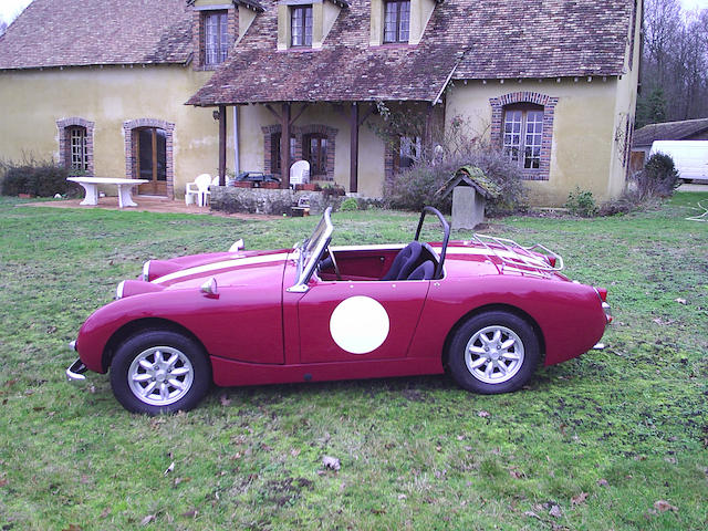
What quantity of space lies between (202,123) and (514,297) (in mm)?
17219

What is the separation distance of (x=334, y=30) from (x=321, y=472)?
1709 cm

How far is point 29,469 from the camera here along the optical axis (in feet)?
11.7

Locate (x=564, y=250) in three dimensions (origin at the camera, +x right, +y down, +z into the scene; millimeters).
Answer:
(3122, -221, 9453)

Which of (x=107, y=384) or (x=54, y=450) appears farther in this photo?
(x=107, y=384)

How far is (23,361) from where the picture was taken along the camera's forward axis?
17.2ft

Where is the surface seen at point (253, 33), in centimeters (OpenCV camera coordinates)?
(-307, -710, 1955)

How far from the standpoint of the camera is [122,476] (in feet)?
11.5

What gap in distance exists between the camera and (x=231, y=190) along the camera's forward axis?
17250 mm

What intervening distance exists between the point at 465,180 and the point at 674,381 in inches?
292

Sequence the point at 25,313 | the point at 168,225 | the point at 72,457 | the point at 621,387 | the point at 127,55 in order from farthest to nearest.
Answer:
the point at 127,55 > the point at 168,225 > the point at 25,313 > the point at 621,387 > the point at 72,457

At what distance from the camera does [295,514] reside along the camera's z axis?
123 inches

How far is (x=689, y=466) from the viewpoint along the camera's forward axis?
3.44 meters

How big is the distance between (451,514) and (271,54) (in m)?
17.5

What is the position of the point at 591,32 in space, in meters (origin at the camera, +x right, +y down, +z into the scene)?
(5.80, -5.70, 15.61)

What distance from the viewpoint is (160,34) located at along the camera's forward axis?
2078 cm

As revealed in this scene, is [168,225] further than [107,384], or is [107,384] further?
[168,225]

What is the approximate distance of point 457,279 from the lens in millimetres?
4379

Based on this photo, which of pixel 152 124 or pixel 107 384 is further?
pixel 152 124

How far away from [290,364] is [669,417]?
244cm

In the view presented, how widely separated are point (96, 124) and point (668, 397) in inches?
809

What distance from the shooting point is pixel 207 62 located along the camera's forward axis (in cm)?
1978

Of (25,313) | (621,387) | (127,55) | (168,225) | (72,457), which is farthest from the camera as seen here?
(127,55)
